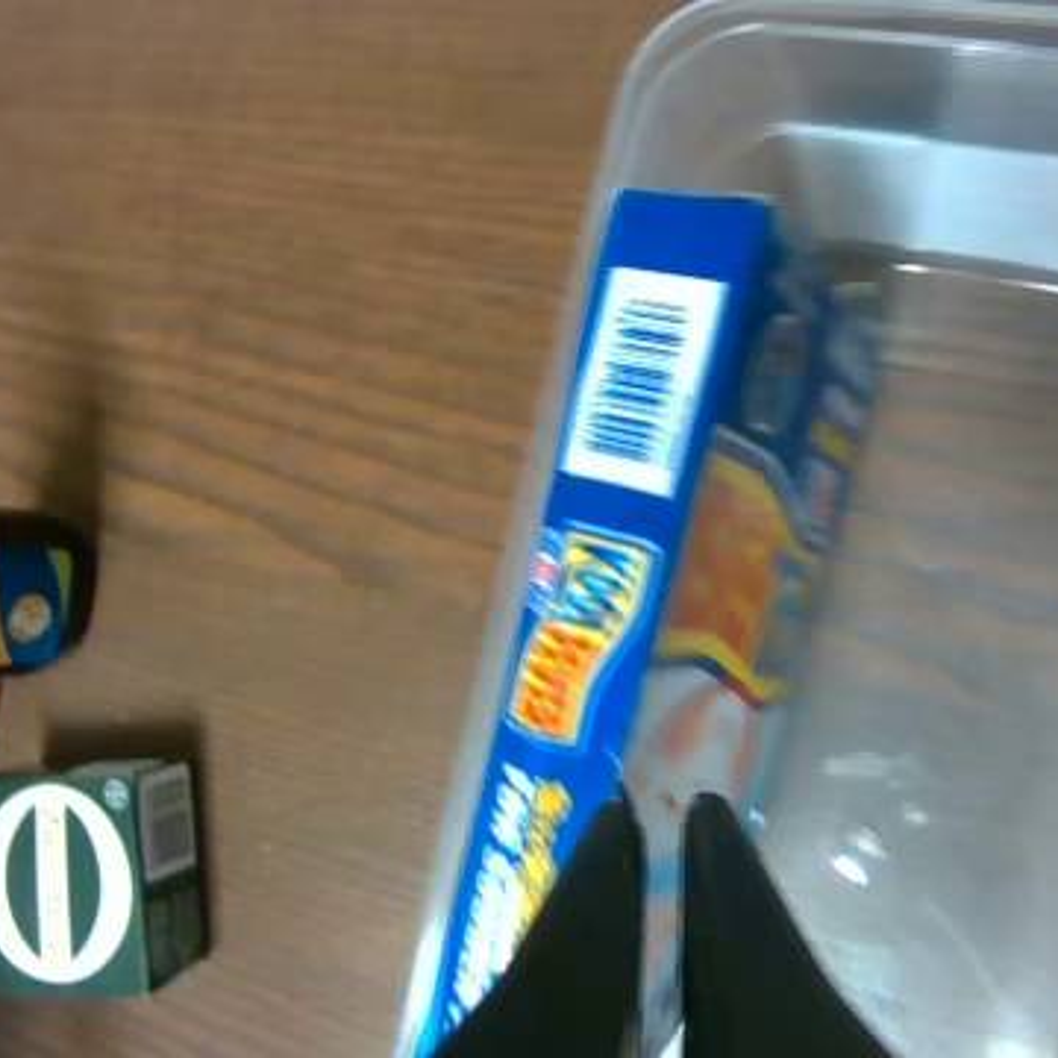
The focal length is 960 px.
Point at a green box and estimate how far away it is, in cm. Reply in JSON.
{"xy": [86, 836], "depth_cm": 27.0}
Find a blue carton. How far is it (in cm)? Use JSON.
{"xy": [724, 380], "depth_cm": 14.3}
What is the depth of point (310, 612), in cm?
28.3
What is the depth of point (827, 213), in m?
0.226
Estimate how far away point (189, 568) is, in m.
0.295
